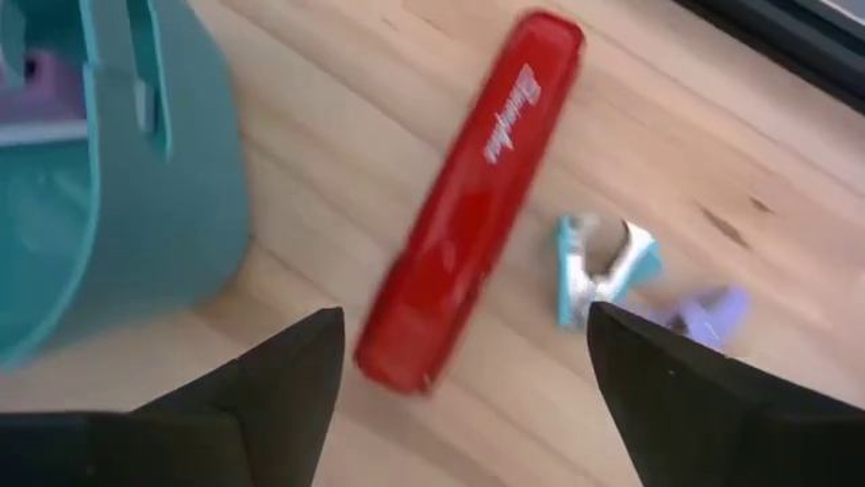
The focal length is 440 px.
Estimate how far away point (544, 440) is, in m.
0.21
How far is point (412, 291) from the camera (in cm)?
17.1
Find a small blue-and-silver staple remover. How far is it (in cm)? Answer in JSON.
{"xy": [573, 287], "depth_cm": 20.1}
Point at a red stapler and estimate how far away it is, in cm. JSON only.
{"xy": [472, 203], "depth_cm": 16.6}
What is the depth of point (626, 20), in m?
0.22
